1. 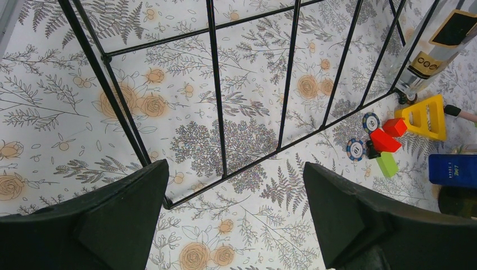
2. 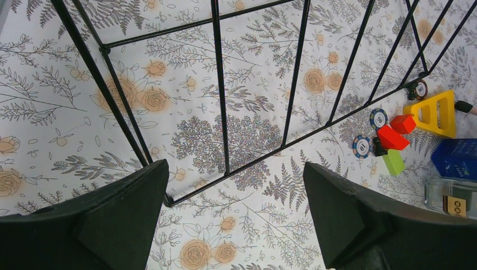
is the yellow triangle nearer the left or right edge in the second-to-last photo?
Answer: right
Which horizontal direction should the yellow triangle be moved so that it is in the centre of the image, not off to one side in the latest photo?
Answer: left
